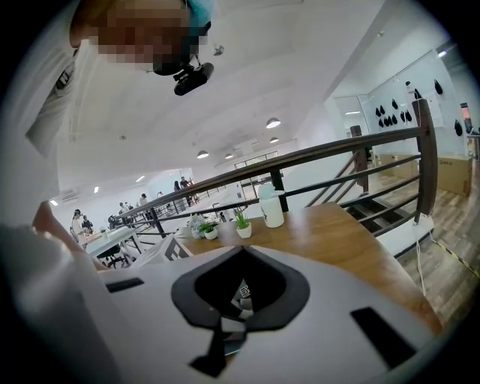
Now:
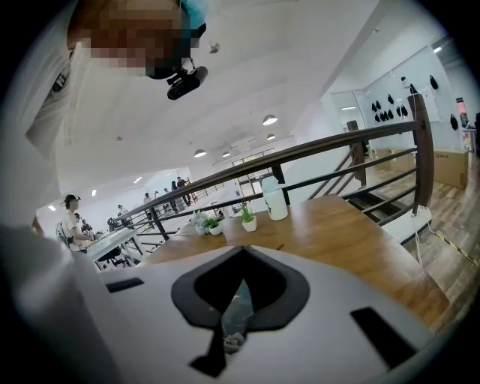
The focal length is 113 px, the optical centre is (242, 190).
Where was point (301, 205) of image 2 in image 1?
[299, 212]
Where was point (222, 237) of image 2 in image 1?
[217, 242]
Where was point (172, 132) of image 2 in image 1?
[176, 133]
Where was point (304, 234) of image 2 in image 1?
[299, 244]
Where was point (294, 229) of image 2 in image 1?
[289, 238]
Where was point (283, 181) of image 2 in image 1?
[281, 188]
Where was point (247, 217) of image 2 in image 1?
[242, 224]
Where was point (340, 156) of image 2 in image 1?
[342, 162]
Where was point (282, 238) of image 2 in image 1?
[277, 245]
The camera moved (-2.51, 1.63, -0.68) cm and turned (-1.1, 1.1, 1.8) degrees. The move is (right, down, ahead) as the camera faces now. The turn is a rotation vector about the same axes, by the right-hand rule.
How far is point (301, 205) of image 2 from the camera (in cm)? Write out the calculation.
In image 1: (299, 212)
Lens distortion: small
Corrected for the turn = (299, 212) rotated by (1.1, -1.1, -1.8) degrees = (297, 208)
Disparity in x = 297 - 301 = -4 px, too small to triangulate
Depth ~ 50.3 cm
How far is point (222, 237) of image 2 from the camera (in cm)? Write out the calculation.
In image 1: (217, 242)
Lens distortion: small
Corrected for the turn = (217, 242) rotated by (1.1, -1.1, -1.8) degrees = (217, 240)
Disparity in x = 217 - 222 = -5 px, too small to triangulate
Depth ~ 47.5 cm
